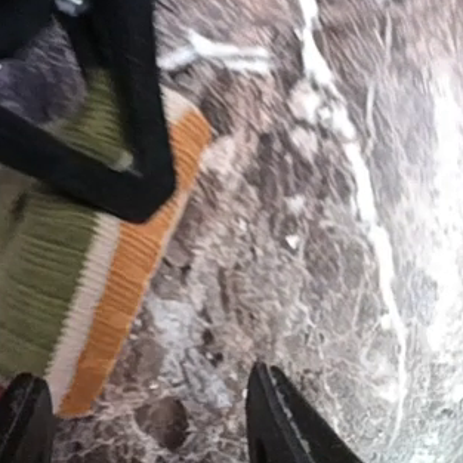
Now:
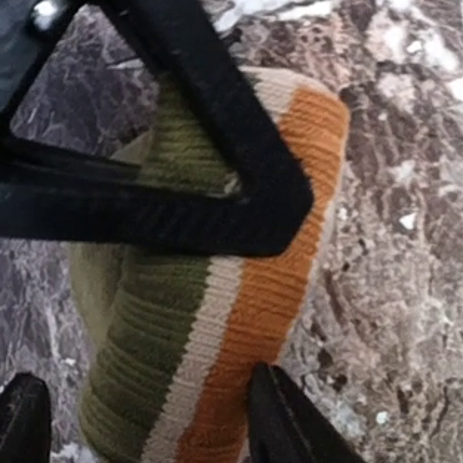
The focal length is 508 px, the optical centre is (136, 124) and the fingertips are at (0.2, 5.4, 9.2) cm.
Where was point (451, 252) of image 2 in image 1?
[322, 271]
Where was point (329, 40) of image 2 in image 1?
[260, 92]
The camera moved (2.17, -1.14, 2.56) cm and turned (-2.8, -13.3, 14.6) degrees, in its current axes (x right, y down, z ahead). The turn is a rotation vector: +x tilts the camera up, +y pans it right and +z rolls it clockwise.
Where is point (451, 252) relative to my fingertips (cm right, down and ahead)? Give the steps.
Match in image 1: (322, 271)
Lens distortion: too large to triangulate
Depth by eye ~ 9.7 cm
Right of the camera ~ 7.1 cm
Down from the camera ~ 2.9 cm
From the fingertips = (right, down, depth) - fingertips = (7.1, 2.9, 9.7) - (0.2, 5.4, 9.2) = (6.9, -2.5, 0.5) cm
Would the fingertips close on that exact spot? no
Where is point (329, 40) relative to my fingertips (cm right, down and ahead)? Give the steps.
Match in image 1: (260, 92)
Lens distortion: too large to triangulate
Depth by eye ~ 12.4 cm
Right of the camera ~ 5.0 cm
Down from the camera ~ -2.2 cm
From the fingertips = (right, down, depth) - fingertips = (5.0, -2.2, 12.4) - (0.2, 5.4, 9.2) = (4.8, -7.6, 3.2) cm
Would the fingertips close on that exact spot? no
